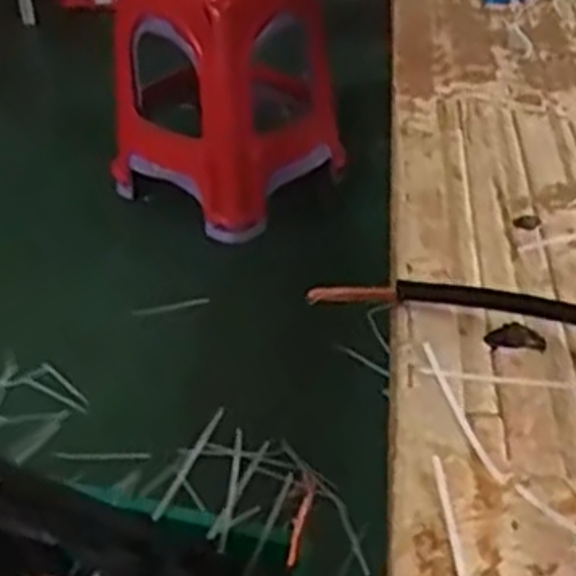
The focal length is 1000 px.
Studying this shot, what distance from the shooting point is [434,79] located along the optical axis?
846 mm

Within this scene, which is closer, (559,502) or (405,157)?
(559,502)

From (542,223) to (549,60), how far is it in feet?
0.901

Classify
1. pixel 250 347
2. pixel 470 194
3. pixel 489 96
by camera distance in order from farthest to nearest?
1. pixel 250 347
2. pixel 489 96
3. pixel 470 194

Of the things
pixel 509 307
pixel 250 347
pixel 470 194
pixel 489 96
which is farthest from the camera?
pixel 250 347

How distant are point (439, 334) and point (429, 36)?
428 millimetres

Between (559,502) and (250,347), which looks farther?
(250,347)

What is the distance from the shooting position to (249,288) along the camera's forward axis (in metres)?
1.871

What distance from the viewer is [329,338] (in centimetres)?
191.3

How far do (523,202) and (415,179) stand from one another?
7.8 cm

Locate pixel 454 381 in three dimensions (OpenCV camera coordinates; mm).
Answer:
(90, 51, 538)

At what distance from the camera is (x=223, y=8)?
176.1cm

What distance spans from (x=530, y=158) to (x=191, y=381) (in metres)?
1.199

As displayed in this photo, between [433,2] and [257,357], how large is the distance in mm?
991

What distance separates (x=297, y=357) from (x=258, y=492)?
1023 mm

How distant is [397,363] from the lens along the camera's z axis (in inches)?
21.46

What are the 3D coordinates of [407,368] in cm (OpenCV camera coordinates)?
(6.5, 4.4, 54.3)

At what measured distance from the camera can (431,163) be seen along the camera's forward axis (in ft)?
2.402

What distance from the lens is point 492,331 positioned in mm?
572

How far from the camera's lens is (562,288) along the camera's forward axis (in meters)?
0.609

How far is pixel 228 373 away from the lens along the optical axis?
187.5cm

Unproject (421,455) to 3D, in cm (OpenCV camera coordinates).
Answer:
(6.6, 8.2, 48.7)

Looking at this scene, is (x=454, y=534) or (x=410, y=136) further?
(x=410, y=136)
